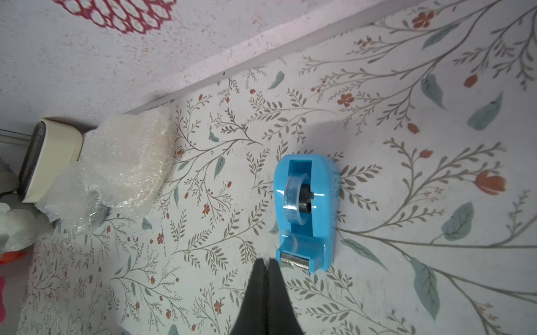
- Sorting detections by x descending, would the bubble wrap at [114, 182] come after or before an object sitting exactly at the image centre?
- After
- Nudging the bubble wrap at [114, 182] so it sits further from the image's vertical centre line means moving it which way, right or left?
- Left
